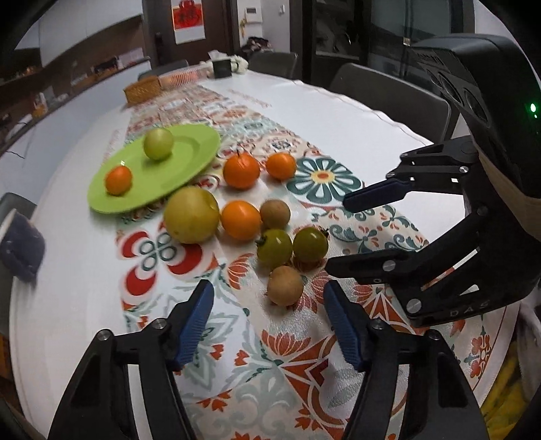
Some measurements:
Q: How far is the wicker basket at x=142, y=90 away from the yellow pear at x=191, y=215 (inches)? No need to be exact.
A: approximately 35 inches
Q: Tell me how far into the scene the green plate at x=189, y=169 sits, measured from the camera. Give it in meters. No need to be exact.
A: approximately 0.24 meters
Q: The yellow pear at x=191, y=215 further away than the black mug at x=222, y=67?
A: no
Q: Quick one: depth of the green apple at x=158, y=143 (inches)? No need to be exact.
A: approximately 10 inches
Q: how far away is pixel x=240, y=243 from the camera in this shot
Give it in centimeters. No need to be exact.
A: approximately 18 centimeters
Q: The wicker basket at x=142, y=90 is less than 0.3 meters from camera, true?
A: no
